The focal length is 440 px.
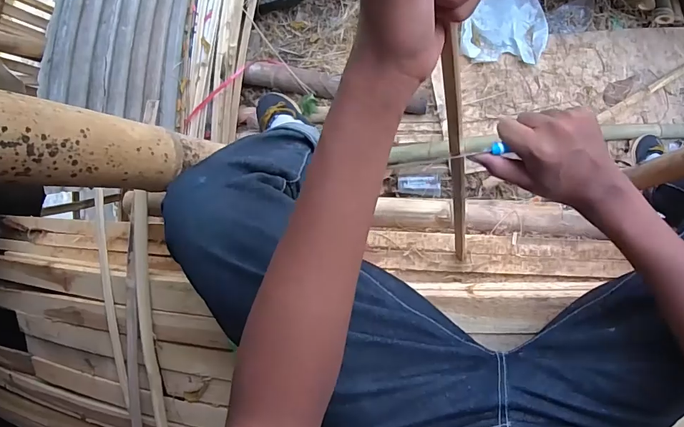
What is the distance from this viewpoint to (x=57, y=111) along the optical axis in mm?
337

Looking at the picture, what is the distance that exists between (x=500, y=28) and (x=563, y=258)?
36.68 inches

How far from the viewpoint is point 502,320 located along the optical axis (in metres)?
0.509

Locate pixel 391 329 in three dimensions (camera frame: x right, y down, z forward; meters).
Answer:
(0.048, 0.115, 0.424)

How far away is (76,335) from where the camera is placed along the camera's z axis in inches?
28.51

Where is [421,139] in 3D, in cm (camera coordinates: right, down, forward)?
(23.6, -22.4, 129.4)

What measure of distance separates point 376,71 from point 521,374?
0.351 metres

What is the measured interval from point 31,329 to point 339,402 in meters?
0.770

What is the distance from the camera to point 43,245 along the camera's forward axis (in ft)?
2.702

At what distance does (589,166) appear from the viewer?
0.324 meters

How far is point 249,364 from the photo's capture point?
0.275m

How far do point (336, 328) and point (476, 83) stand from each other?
1.176 metres

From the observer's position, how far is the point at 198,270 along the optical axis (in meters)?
0.402

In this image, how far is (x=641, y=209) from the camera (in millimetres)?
313

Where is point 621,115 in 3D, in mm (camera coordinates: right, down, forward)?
(876, -325, 1169)

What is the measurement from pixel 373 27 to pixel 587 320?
366 mm

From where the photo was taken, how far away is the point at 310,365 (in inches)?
10.82
